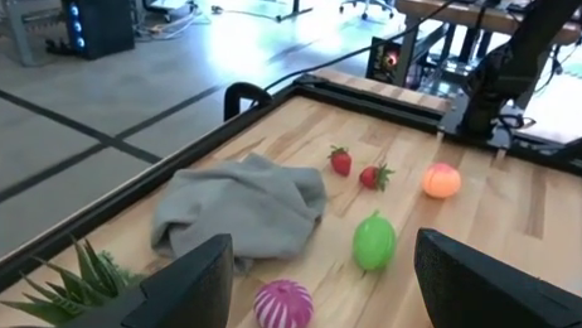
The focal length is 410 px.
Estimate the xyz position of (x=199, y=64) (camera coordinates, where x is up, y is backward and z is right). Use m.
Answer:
(0.811, -3.379, -0.753)

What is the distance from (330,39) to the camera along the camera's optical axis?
419.7 cm

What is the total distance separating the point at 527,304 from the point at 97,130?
2.599 metres

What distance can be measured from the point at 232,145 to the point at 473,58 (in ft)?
9.954

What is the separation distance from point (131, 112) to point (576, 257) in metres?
2.528

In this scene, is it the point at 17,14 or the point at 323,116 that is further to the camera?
the point at 17,14

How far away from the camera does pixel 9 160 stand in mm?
2067

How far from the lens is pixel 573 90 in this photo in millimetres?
3249

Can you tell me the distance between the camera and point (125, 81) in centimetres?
300.5

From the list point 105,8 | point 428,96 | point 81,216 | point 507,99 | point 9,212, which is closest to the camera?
point 81,216

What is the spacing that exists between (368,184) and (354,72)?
290.1 cm

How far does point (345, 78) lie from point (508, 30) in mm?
1137

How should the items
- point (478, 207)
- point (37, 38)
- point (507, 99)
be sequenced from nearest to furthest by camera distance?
point (478, 207) < point (507, 99) < point (37, 38)

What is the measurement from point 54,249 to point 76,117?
7.640ft

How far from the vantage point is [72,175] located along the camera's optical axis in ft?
6.518

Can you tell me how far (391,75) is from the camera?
2.568m

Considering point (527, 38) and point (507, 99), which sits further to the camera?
point (507, 99)

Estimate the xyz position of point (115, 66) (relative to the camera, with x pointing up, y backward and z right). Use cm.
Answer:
(77.1, -323.0, -139.3)

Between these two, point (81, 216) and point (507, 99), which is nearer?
point (81, 216)

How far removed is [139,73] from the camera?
313.9 centimetres

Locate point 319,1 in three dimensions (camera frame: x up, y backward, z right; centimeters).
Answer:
(207.9, -532.4, 36.2)

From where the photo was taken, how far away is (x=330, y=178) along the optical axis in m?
0.622

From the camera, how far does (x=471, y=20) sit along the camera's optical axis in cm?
178.1
